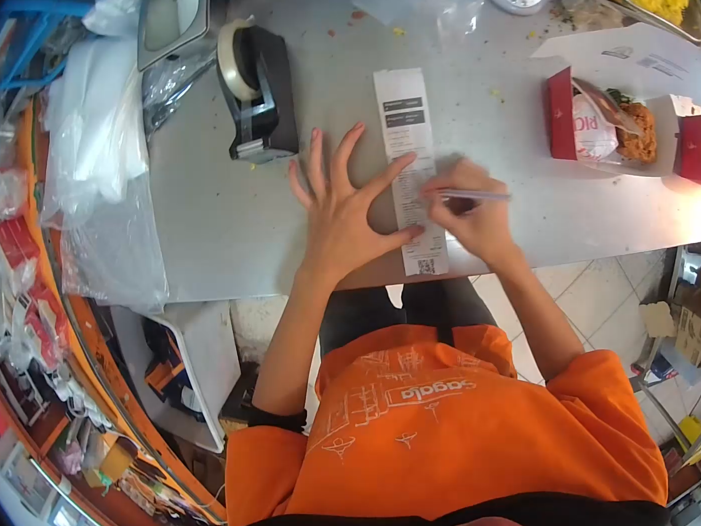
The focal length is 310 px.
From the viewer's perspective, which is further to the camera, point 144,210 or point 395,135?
point 144,210

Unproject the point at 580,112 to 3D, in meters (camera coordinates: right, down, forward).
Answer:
(0.249, -0.171, 0.242)

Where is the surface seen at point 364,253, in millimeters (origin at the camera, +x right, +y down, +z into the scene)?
(16, -10, 344)

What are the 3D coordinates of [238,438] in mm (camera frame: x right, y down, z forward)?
(-145, 211, 316)

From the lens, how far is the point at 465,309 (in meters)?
0.520

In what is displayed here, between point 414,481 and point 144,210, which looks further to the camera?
point 144,210

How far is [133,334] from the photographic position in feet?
3.884

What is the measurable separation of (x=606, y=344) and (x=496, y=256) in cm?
154.3

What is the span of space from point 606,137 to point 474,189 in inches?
7.08

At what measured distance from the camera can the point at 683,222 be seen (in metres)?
0.284

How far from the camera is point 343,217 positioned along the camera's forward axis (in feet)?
1.103

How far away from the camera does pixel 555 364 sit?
0.312 m

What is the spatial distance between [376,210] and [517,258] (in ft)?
0.571

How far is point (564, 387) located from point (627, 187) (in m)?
0.297

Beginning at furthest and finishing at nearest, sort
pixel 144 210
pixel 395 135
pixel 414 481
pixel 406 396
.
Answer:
pixel 144 210, pixel 395 135, pixel 406 396, pixel 414 481

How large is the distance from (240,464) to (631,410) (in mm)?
424

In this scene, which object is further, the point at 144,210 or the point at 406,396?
the point at 144,210

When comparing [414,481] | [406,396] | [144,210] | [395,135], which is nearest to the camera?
[414,481]

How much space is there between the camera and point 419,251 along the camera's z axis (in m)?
0.372

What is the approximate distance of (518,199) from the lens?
331 mm

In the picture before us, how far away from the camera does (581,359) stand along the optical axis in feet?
0.927

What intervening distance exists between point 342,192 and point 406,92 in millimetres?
137

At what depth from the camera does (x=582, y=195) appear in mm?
316
